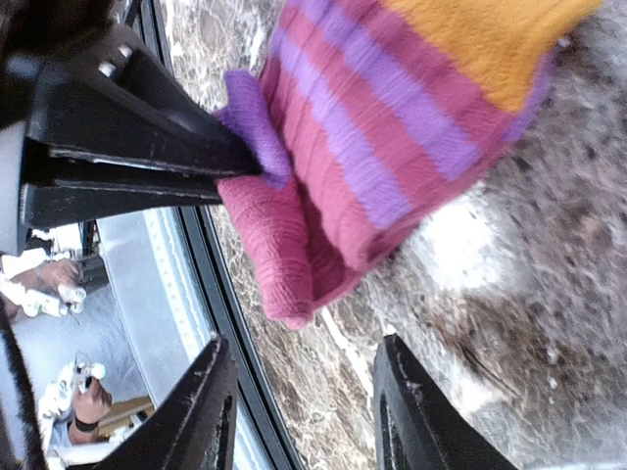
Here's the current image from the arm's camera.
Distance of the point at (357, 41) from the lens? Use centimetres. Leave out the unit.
7.3

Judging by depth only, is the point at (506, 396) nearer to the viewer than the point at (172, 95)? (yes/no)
yes

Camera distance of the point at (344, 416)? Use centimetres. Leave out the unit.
13.5

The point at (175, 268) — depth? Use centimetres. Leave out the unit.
24.3

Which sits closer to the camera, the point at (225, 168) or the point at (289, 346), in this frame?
point at (225, 168)

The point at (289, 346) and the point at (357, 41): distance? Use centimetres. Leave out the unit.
13.1

